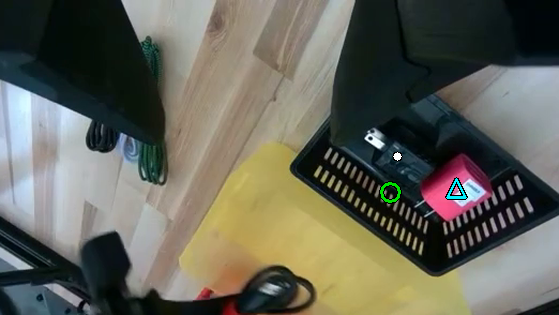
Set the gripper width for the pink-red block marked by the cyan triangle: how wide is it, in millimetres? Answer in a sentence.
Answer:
A grasp on the pink-red block marked by the cyan triangle requires a jaw opening of about 46 mm.
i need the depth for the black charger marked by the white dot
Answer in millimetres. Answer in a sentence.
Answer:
The z-distance from the camera to the black charger marked by the white dot is 261 mm.
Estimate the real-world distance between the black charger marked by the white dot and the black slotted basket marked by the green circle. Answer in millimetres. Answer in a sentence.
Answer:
The direct distance between the black charger marked by the white dot and the black slotted basket marked by the green circle works out to 57 mm.
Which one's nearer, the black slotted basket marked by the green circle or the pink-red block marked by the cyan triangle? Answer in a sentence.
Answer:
Between the black slotted basket marked by the green circle and the pink-red block marked by the cyan triangle, the lens is nearest to the pink-red block.
